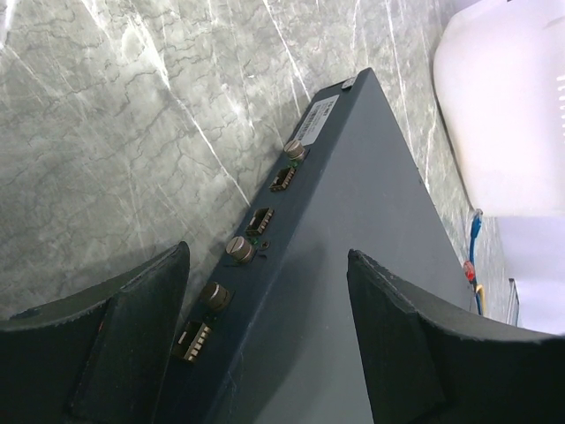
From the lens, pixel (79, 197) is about 127 mm away.
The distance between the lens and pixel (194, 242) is 163 mm.
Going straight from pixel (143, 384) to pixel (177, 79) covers 129 mm.
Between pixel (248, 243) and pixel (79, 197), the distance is 70 mm.
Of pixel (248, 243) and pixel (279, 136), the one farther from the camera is pixel (279, 136).
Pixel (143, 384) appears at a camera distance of 103 mm.
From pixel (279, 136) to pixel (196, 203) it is 77 mm.
